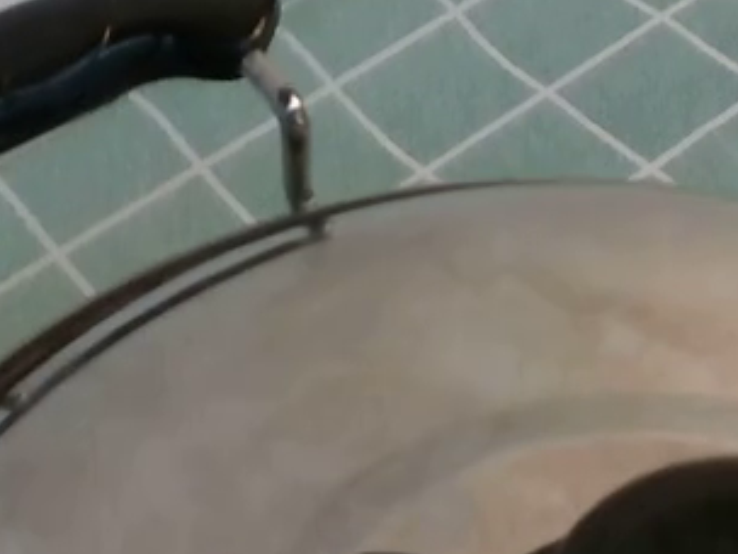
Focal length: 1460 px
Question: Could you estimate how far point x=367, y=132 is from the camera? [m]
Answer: Roughly 0.446 m.

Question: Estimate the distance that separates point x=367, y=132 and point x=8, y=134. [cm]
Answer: Roughly 22.2 cm.

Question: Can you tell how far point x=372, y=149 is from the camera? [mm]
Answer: Roughly 442 mm.

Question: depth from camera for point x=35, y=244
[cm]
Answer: Roughly 42.0 cm.

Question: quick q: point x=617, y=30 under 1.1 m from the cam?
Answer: Yes.

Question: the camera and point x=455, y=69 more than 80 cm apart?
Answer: No.

